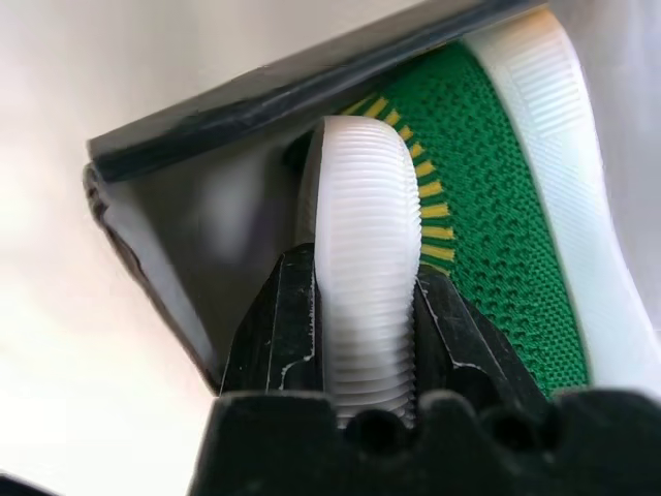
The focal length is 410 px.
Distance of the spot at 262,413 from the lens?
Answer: 2.4 in.
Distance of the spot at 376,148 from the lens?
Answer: 3.2 in.
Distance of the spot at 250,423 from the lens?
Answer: 2.3 in.
